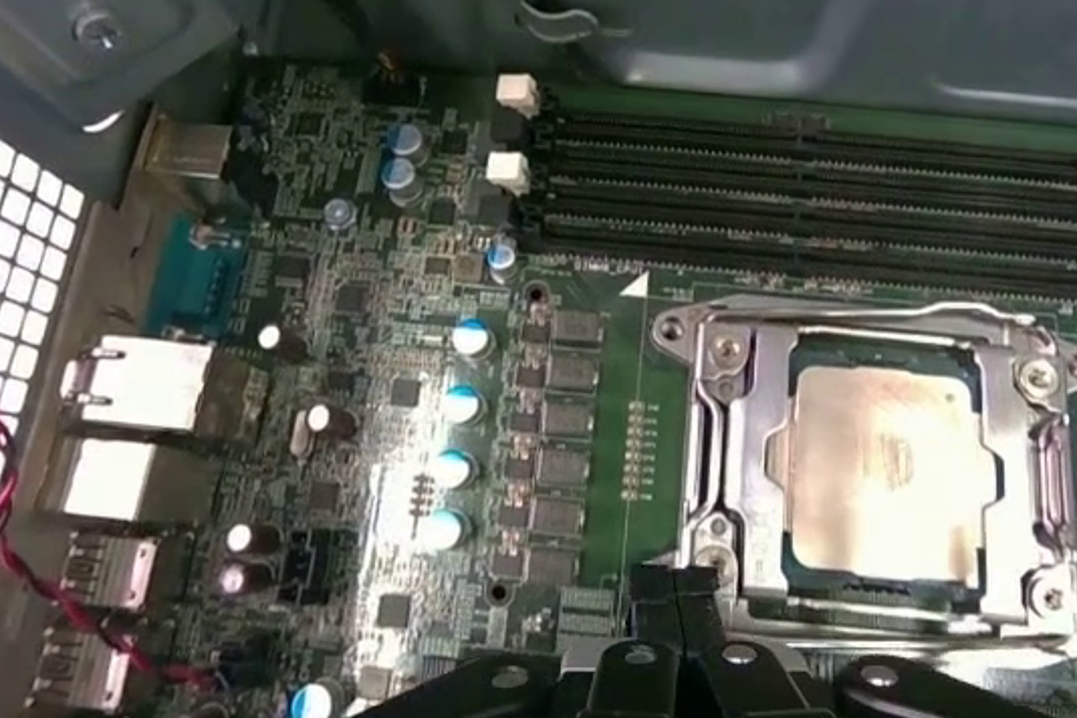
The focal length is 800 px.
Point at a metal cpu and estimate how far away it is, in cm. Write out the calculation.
Location: (878, 499)
Edge pixels: (686, 476), (1071, 487)
Size in the image = √((1071 - 686)² + (487 - 476)²) = 385 px
Physical size ≈ 8.2 cm
Distance from the camera = focal length × physical size / size in the image = 800 × 8.2 / 385 = 17.0 cm
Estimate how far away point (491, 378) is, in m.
0.181
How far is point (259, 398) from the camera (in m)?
0.176
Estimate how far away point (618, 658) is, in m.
0.111
